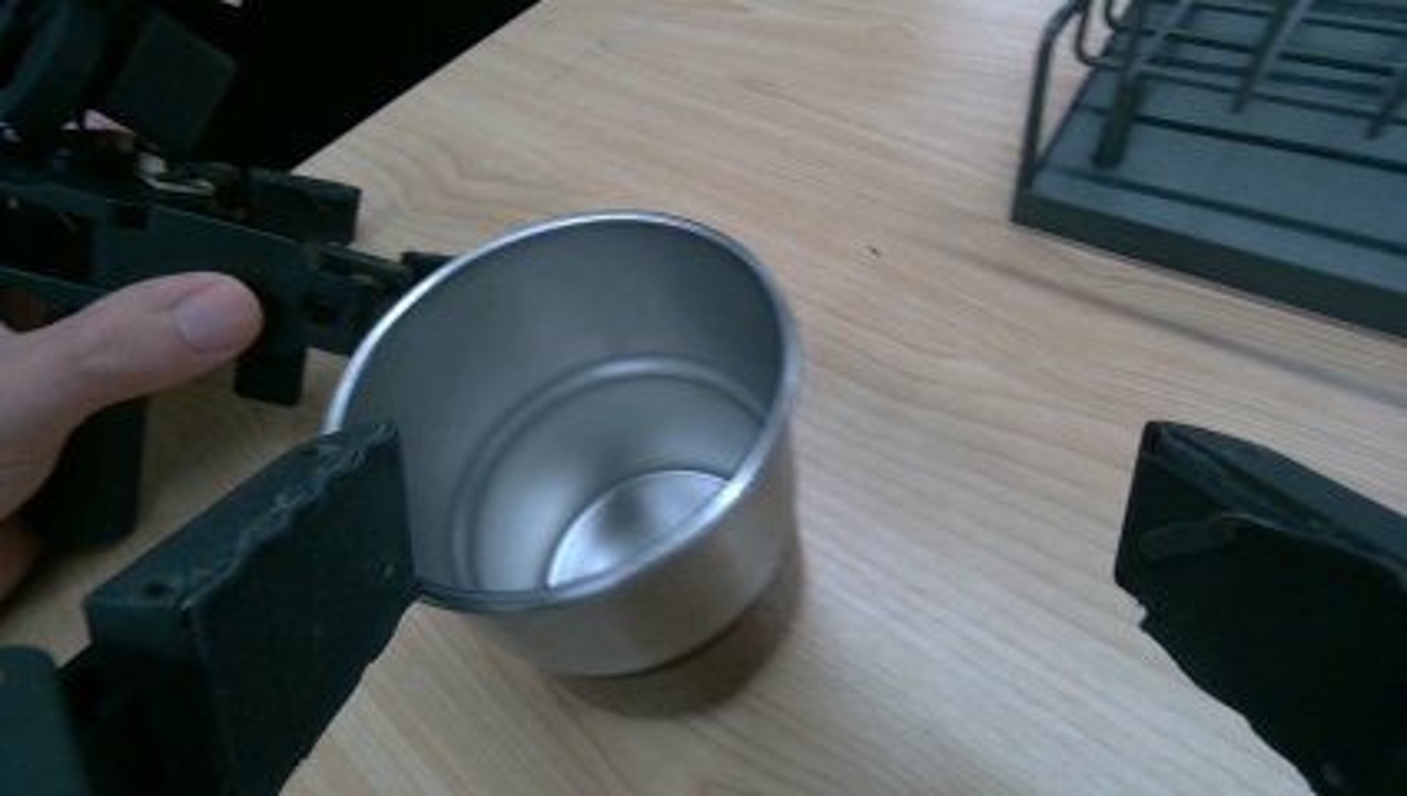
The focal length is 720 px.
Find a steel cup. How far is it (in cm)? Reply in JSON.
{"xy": [592, 449], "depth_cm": 17.3}
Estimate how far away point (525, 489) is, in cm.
16.6
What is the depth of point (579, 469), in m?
0.175
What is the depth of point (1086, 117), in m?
0.222
